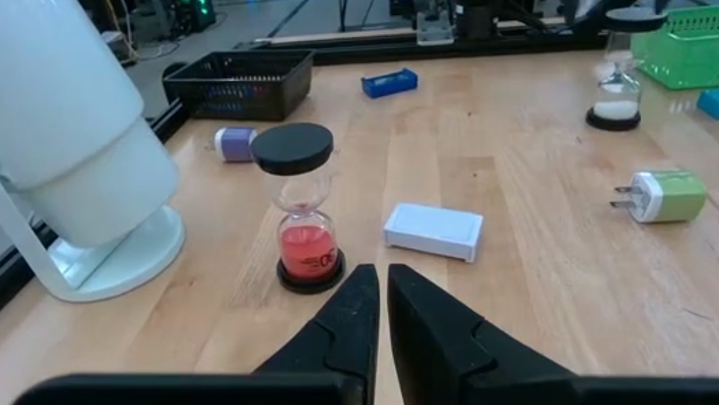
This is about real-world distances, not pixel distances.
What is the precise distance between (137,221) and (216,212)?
8.8cm

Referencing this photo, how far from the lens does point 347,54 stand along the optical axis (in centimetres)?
64.6

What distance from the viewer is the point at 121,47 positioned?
11.856 feet

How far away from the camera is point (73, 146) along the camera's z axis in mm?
237

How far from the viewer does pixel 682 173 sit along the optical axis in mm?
305

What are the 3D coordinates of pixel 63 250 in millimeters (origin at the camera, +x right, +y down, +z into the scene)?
(-214, 35, 309)

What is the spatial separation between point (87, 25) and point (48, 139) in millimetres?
71

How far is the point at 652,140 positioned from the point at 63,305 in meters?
0.487

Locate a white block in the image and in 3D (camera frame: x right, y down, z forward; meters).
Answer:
(434,229), at (0.049, 0.018, 0.297)

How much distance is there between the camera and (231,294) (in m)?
0.286

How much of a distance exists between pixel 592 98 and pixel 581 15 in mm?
201

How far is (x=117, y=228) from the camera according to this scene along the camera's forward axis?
0.276 meters

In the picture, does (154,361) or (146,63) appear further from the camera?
(146,63)

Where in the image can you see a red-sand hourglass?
(305, 246)

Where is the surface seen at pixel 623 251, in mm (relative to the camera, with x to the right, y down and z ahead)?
(167, 31, 290)

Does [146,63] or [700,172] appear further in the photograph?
[146,63]

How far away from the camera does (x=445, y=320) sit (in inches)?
2.97

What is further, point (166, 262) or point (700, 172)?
point (700, 172)

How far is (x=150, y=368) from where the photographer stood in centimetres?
24.3
